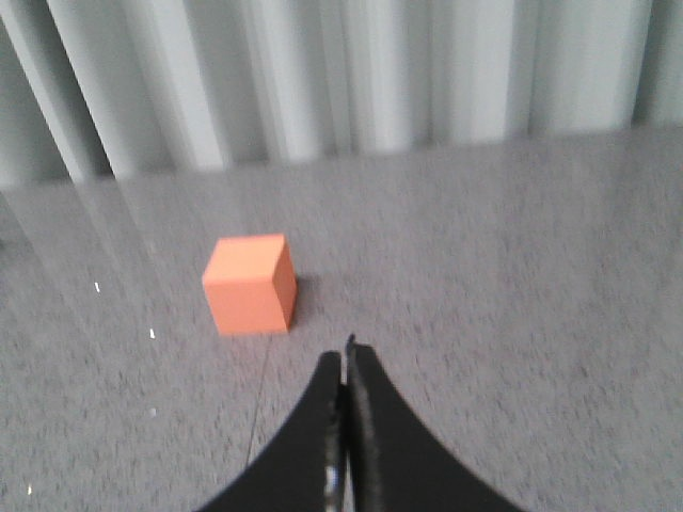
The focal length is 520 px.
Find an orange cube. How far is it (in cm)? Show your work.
Location: (250, 282)
Opposite edges: (246, 237), (253, 332)
Apparent size = √((253 − 246)² + (332 − 237)²) = 95 px
Actual size ≈ 8.3 cm
Depth = focal length × actual size / apparent size = 520 × 8.3 / 95 = 45.4 cm
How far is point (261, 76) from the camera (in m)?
0.706
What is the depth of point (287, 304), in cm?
45.7
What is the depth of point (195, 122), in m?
0.719
